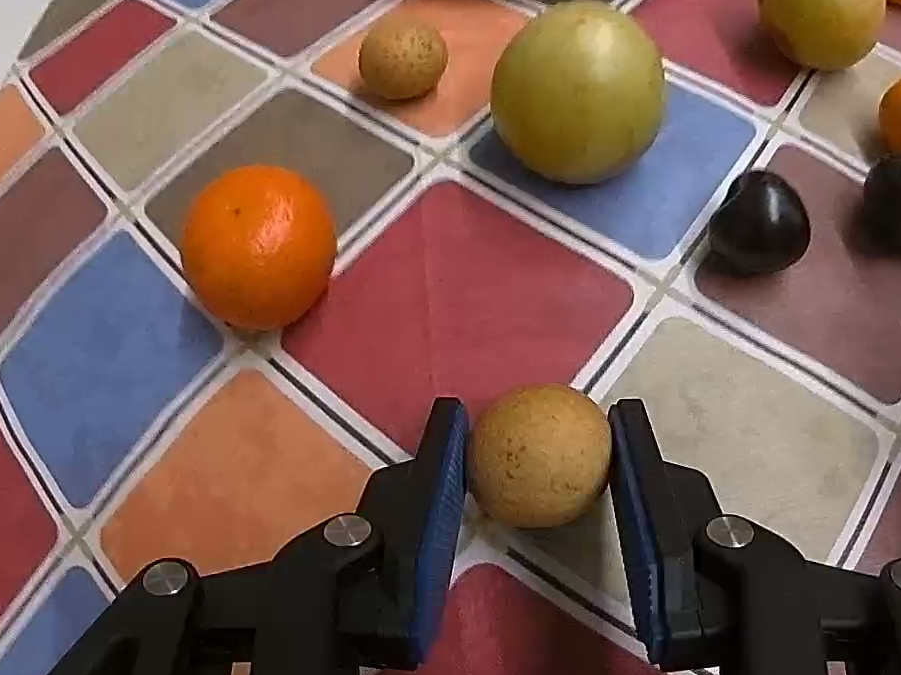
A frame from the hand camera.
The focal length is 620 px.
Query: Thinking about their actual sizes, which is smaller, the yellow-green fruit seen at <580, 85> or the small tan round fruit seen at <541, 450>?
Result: small tan round fruit
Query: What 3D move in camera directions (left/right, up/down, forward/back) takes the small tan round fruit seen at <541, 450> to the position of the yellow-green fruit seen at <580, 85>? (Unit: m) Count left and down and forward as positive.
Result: [-0.01, -0.08, 0.04]
